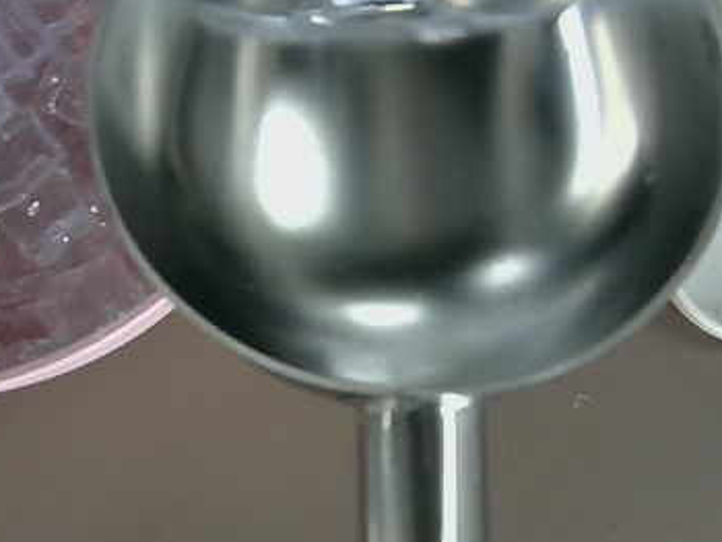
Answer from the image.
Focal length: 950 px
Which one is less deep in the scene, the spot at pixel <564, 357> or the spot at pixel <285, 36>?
the spot at pixel <564, 357>
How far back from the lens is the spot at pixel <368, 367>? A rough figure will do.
0.15 metres
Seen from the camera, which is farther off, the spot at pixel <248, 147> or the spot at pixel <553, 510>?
the spot at pixel <553, 510>
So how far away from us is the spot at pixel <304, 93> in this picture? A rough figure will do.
0.17 metres
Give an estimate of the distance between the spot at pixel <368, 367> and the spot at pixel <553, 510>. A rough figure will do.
0.19 metres
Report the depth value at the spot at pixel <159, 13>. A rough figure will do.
0.17 metres
